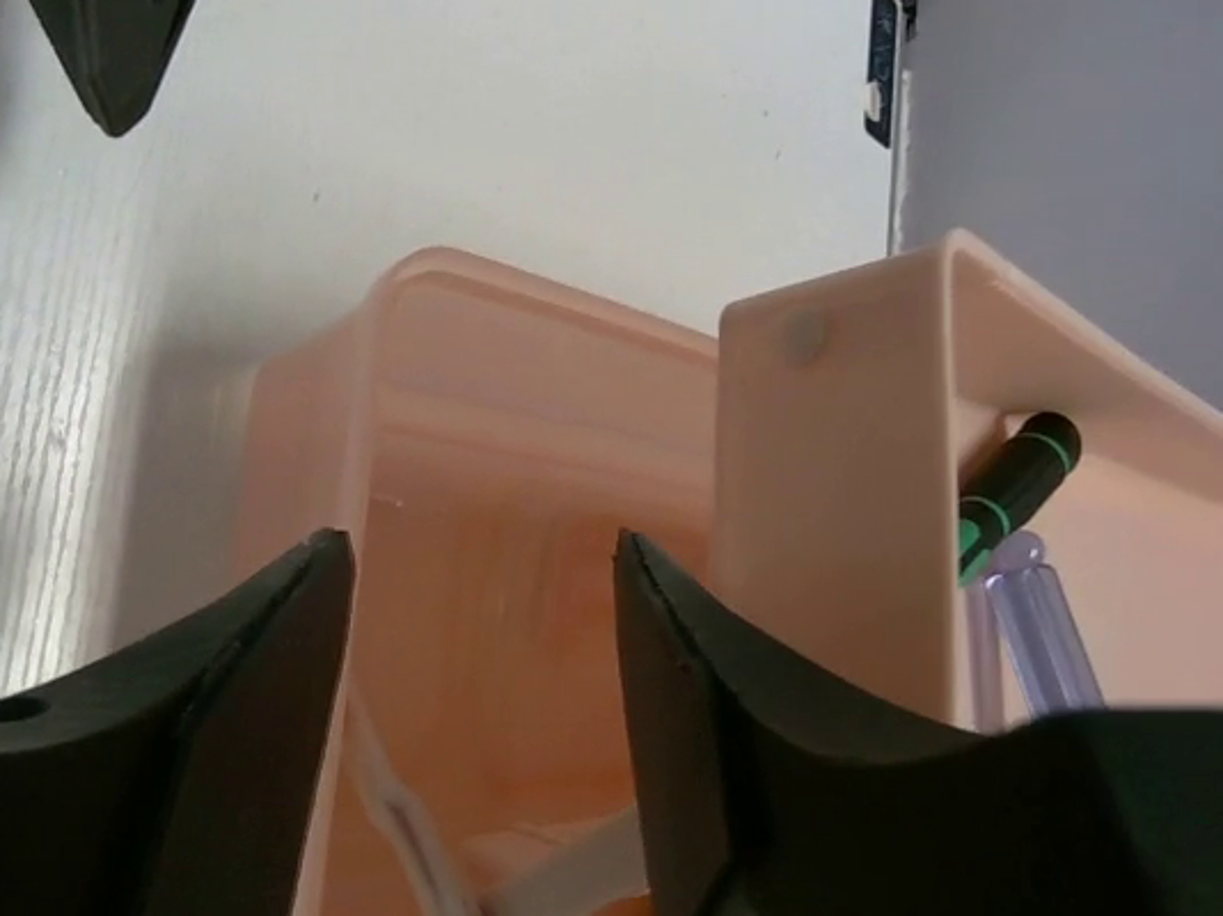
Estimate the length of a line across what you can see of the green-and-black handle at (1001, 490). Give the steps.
True size: about 1.6 cm
Edges: (980, 472), (1032, 517)
Size in pixels = sqrt((1032 - 980)^2 + (517 - 472)^2) = 69 px
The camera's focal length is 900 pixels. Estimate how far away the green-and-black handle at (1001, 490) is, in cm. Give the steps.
Depth = focal length * true size / size in pixels = 900 * 1.6 / 69 = 20.9 cm
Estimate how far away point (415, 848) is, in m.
0.213
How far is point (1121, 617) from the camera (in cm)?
29.6
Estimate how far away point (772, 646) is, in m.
0.097
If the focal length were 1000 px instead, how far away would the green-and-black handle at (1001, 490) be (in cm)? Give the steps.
Depth = focal length * true size / size in pixels = 1000 * 1.6 / 69 = 23.2 cm
